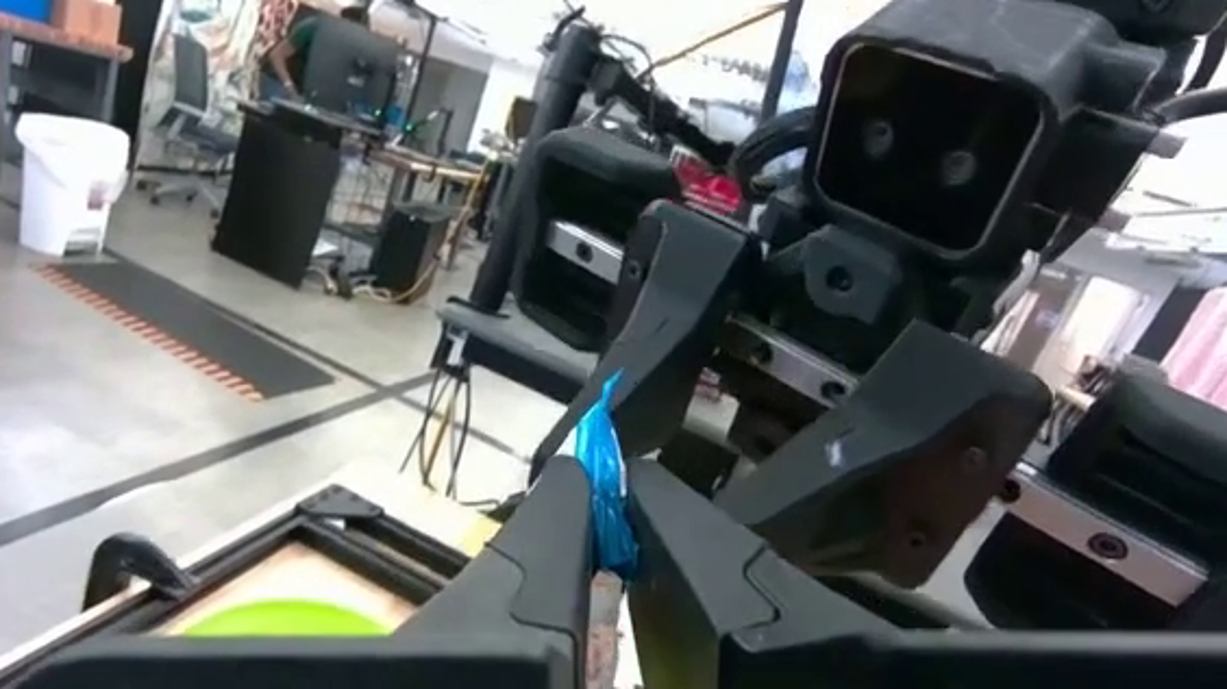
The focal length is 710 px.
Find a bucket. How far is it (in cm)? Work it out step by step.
Location: (77, 148)
Endpoints: (72, 118), (72, 248)
Apparent size = 248 - 118 = 130 px
Physical size ≈ 62.1 cm
Distance from the camera = focal length * physical size / apparent size = 710 * 62.1 / 130 = 339.2 cm
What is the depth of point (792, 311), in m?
0.18
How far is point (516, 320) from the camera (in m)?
1.01
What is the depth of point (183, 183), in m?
5.09
